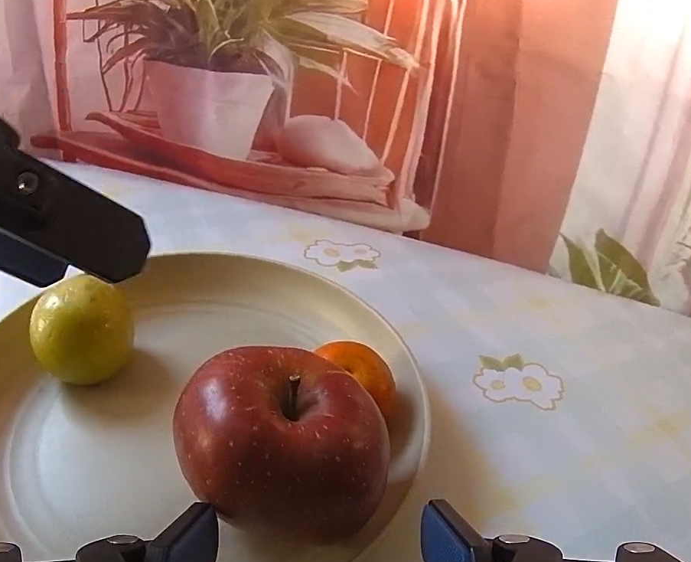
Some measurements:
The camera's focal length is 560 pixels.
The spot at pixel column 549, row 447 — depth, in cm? around 23.2 cm
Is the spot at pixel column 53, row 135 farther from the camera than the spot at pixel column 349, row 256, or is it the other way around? the spot at pixel column 53, row 135
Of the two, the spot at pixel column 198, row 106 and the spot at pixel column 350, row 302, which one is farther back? the spot at pixel column 198, row 106
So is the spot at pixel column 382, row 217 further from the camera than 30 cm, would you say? yes
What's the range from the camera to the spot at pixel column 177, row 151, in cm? around 53.6 cm
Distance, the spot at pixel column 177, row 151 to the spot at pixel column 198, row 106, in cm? around 5.6 cm
